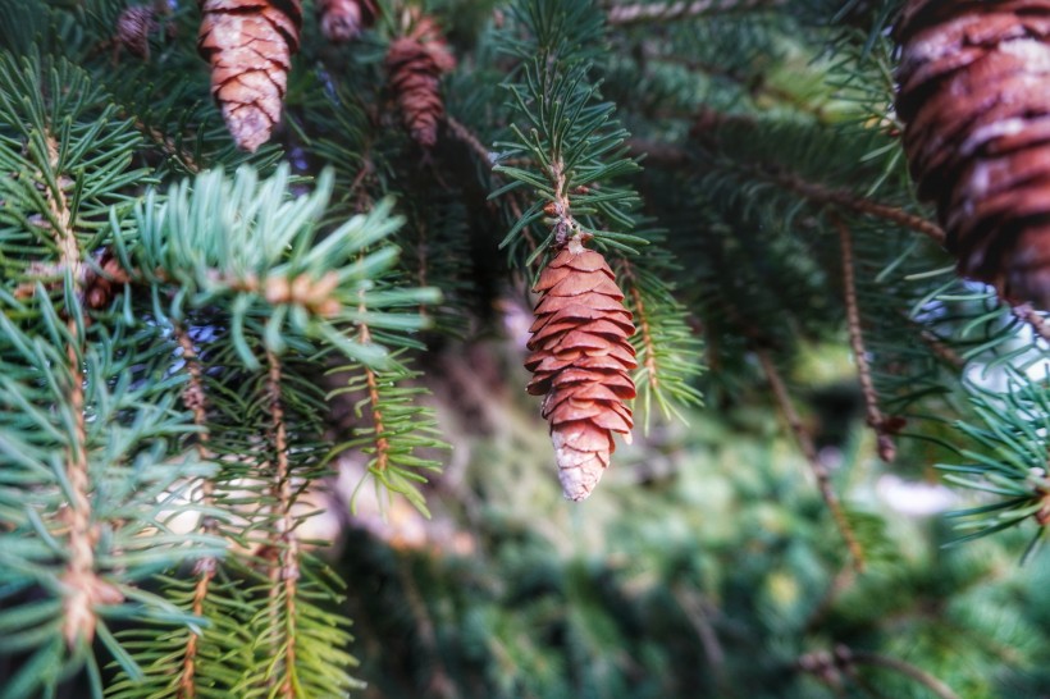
More than 300 millimetres between the camera and the hanging pine cone seen at (581, 364)? (Y/N) -> N.
Camera distance of the conifer branch seen at (77, 448) in millimeters? -> Roughly 125 millimetres from the viewpoint.
Report the depth value at the point at (982, 259). [millimeters] -> Depth: 160 millimetres.
How far back is the point at (553, 31) relative to the point at (585, 309), as seen by the camera in millimeters? -> Something like 42 millimetres.
Tell me the distance from the camera to the point at (952, 88). [millimeters] -> The camera is 168 millimetres from the point at (952, 88).
Tell me the distance between the hanging pine cone seen at (581, 364) and the point at (585, 309). [millimeters] -> I'd say 13 millimetres.
